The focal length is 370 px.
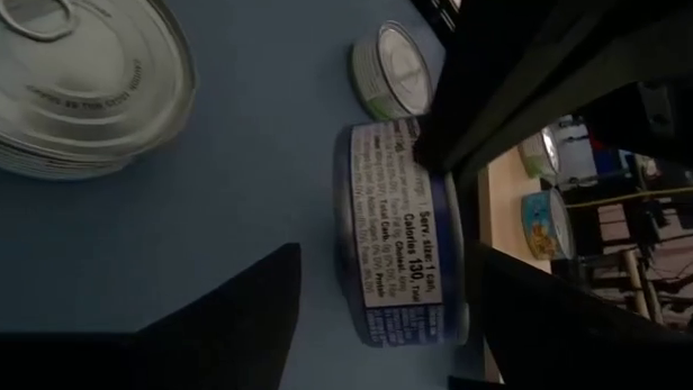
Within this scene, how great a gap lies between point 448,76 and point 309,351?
0.171 metres

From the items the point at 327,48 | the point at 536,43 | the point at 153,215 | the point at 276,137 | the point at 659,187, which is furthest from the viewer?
the point at 659,187

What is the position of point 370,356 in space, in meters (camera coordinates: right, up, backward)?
(0.016, -0.110, -0.248)

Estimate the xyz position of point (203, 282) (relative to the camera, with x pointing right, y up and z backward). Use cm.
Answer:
(-6.8, -4.1, -17.2)

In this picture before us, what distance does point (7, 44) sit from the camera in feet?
0.367

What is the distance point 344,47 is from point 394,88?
5.8 centimetres

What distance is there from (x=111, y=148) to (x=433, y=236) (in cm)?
11.3

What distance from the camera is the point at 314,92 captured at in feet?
0.861

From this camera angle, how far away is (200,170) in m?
0.183

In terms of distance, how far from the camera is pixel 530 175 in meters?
0.495

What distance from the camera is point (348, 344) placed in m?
0.235

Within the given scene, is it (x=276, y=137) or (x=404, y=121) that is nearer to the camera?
(x=404, y=121)

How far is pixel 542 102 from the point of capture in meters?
0.098

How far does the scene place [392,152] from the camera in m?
0.109

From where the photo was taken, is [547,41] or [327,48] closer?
[547,41]

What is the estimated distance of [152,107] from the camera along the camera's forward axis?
0.140m

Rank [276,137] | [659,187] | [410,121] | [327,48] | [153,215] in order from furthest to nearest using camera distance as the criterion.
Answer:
[659,187] → [327,48] → [276,137] → [153,215] → [410,121]

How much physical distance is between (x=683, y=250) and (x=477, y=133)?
3143 millimetres

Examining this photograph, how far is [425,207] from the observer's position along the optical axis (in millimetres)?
101

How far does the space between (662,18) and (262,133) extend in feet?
0.597

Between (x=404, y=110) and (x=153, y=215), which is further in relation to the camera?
(x=404, y=110)

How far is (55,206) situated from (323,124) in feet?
0.545

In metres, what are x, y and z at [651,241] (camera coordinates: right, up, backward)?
(2.073, -0.313, -2.448)
